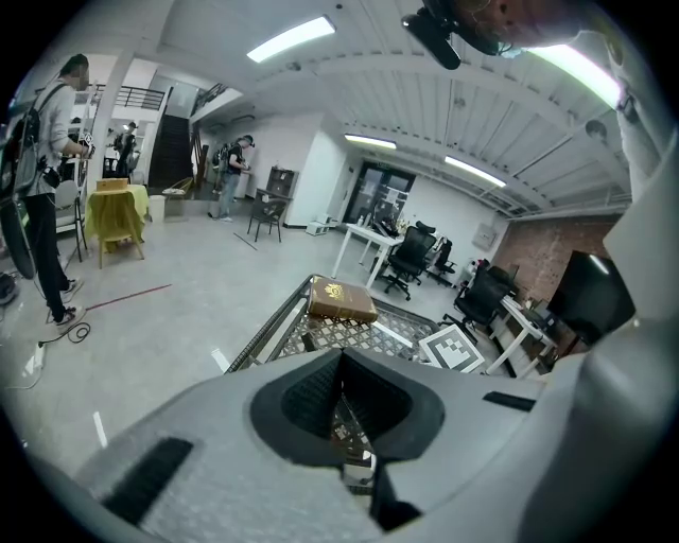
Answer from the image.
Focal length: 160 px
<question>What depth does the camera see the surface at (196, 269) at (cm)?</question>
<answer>129.7cm</answer>
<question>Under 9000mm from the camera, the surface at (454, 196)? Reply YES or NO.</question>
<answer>YES</answer>
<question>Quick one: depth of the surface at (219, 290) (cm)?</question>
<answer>122.2cm</answer>
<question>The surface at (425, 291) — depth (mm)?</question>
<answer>3088mm</answer>
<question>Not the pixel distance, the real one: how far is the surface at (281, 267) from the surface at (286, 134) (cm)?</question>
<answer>346.7cm</answer>
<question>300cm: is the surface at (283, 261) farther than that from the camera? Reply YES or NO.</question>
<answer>NO</answer>
